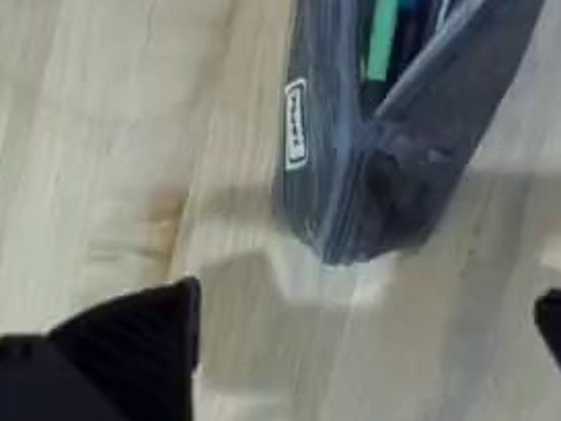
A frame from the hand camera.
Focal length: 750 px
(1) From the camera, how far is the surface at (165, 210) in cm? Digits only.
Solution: 37.9
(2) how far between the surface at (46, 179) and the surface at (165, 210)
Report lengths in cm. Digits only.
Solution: 6.8
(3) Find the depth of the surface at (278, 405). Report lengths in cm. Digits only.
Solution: 36.6
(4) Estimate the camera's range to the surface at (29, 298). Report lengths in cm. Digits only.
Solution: 38.4
